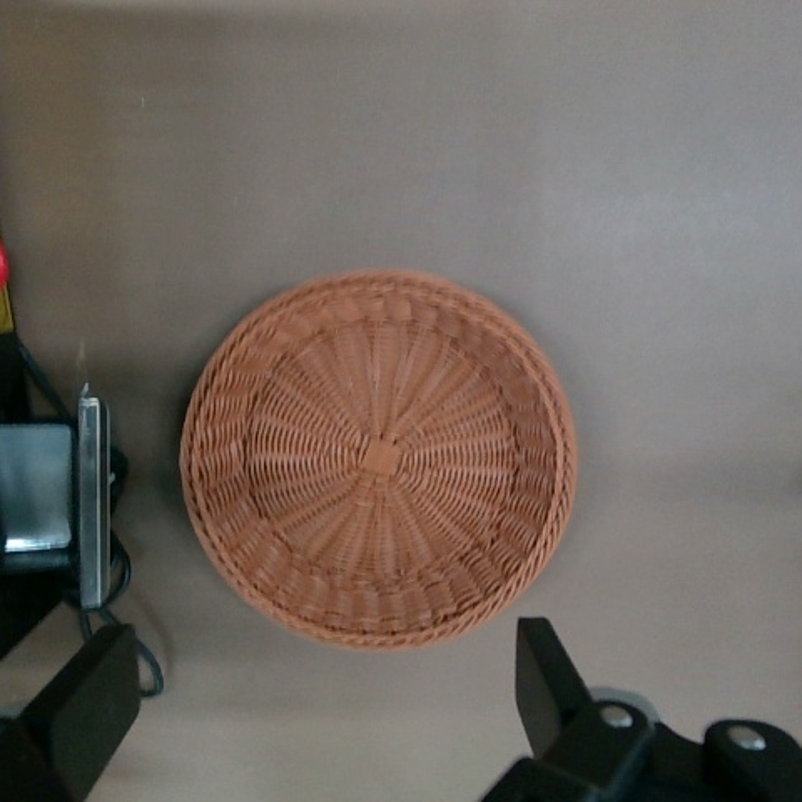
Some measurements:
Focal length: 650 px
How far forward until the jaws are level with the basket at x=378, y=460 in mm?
About 353 millimeters.
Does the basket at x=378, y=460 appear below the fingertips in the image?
No.
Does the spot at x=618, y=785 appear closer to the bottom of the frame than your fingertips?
Yes.
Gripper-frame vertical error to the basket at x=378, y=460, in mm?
47 millimeters down.
